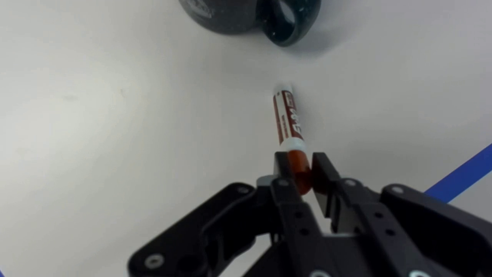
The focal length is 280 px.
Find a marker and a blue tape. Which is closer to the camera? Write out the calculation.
Marker: at (291, 139), depth ≈ 18.4 cm
Blue tape: at (475, 168), depth ≈ 28.7 cm
Compare the depths: 18.4 < 28.7
Closer: marker
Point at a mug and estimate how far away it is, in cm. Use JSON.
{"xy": [228, 16], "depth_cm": 21.2}
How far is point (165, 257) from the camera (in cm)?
8.4
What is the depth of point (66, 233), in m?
0.238
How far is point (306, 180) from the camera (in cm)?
16.0
